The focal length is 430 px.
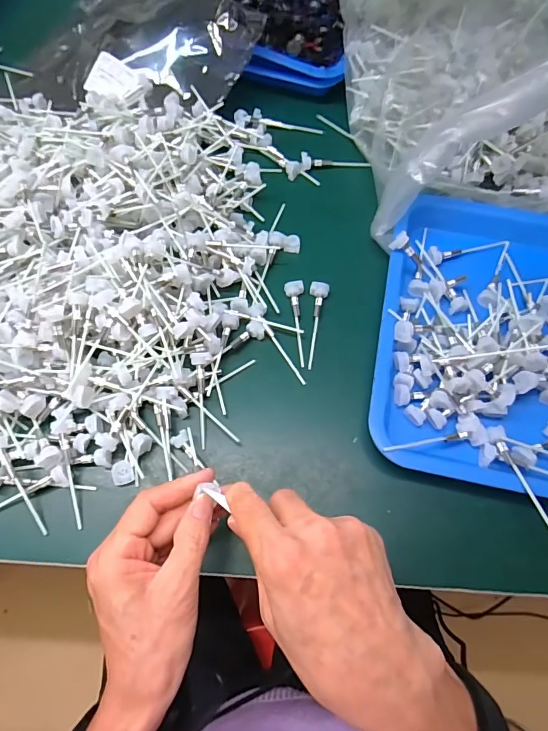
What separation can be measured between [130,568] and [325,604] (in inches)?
4.41

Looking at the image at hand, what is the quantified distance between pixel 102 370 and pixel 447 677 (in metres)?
0.33

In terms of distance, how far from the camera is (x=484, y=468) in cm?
35.1

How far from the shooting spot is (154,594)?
0.24m

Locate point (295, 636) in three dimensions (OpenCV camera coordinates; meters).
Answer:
(0.010, 0.130, 0.206)

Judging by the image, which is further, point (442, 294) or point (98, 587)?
point (442, 294)

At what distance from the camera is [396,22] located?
506mm

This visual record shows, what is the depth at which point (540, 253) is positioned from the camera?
452mm

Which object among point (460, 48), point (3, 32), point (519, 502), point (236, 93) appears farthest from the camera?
point (3, 32)

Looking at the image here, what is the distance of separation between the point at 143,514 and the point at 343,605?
0.13 m

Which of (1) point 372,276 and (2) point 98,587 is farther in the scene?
(1) point 372,276

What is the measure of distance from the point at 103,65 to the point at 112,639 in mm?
617

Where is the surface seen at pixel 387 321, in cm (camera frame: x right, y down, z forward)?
(10.2, -3.9, 38.3)

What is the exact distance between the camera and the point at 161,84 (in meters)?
0.53

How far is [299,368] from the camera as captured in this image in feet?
1.31

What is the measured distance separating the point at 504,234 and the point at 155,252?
14.48 inches

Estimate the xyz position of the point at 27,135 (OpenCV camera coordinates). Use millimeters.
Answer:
(-258, -241, 448)

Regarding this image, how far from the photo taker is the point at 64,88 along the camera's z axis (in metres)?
0.56

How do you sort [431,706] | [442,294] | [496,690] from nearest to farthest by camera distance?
[431,706]
[442,294]
[496,690]

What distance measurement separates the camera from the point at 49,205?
0.42m

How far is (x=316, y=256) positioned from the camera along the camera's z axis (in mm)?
457

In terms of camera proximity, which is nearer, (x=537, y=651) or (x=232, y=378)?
(x=232, y=378)

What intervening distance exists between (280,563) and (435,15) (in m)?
0.59
